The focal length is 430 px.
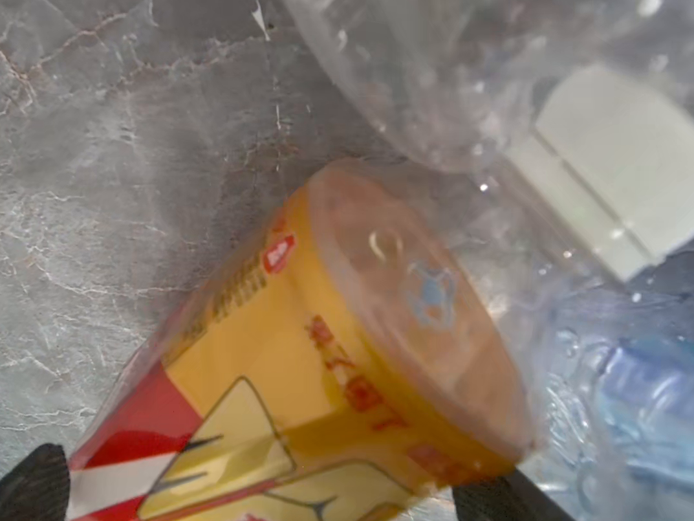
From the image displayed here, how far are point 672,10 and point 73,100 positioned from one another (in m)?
0.13

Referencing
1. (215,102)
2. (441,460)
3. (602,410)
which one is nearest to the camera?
(441,460)

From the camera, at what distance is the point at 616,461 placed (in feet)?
0.47

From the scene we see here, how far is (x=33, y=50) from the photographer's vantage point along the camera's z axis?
0.10 meters

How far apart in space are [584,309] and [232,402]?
3.54 inches

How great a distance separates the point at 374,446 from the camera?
0.241 feet

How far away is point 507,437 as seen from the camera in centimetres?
7.8

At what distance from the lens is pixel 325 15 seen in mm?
91

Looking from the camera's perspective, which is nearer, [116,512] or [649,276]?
[116,512]

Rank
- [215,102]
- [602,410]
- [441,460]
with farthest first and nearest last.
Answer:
[602,410] → [215,102] → [441,460]

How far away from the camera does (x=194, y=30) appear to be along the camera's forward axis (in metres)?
0.09

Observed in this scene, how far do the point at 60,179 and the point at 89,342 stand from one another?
59 mm

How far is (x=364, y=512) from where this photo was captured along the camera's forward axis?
0.267 ft

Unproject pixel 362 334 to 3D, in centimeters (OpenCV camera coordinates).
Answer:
(0.2, 1.0, 6.7)

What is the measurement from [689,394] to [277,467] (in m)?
0.11

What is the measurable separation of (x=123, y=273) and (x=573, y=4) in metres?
0.13

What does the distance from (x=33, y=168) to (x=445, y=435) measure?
123mm

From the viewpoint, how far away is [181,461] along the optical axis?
80 millimetres

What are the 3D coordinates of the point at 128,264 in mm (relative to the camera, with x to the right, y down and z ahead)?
(-68, 1, 125)

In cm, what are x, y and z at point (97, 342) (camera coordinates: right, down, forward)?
(-8.9, 2.7, 14.3)

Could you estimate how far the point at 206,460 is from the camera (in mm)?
79

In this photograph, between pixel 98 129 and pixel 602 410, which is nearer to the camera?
pixel 98 129
